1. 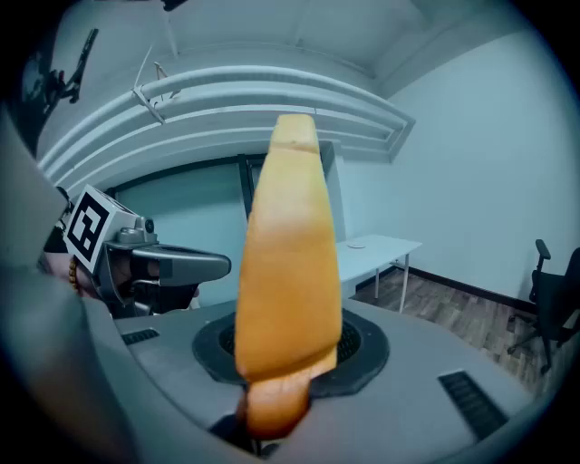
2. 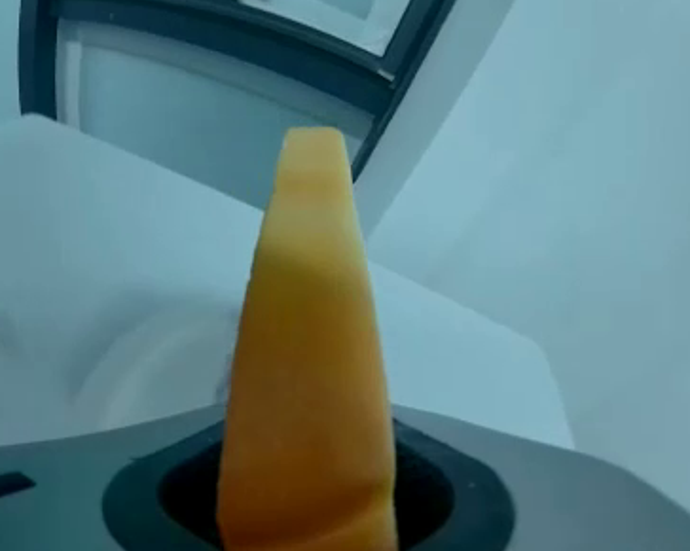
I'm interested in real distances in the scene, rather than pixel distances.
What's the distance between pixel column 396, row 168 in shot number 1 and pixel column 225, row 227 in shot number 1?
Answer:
2.19 metres
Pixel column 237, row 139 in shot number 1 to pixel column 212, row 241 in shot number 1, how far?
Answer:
1.02 metres
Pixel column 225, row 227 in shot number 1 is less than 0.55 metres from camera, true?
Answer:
no
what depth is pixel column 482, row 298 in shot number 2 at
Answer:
0.46 metres
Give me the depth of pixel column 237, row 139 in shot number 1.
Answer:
1.01 metres
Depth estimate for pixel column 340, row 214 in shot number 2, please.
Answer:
0.08 metres
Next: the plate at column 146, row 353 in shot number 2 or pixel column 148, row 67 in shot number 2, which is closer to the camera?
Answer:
the plate at column 146, row 353 in shot number 2
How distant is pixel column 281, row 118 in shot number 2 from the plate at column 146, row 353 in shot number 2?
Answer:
0.59 metres
